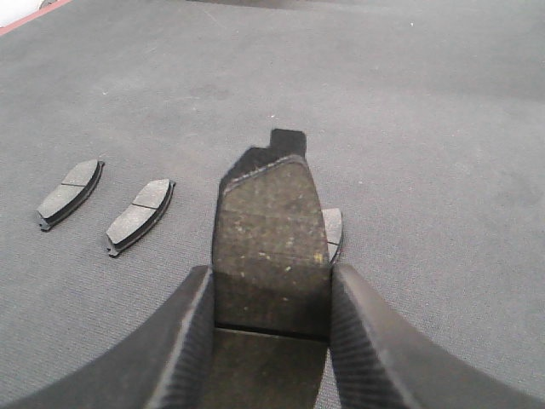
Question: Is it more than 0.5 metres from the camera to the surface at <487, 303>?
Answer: no

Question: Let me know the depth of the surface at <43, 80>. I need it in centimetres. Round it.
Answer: around 71 centimetres

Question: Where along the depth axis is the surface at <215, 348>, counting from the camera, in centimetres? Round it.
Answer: around 12 centimetres

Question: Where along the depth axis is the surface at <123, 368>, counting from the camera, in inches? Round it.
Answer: around 3 inches

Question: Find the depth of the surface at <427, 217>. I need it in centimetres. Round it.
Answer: around 44 centimetres

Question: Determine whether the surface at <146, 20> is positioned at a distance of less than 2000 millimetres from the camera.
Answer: yes

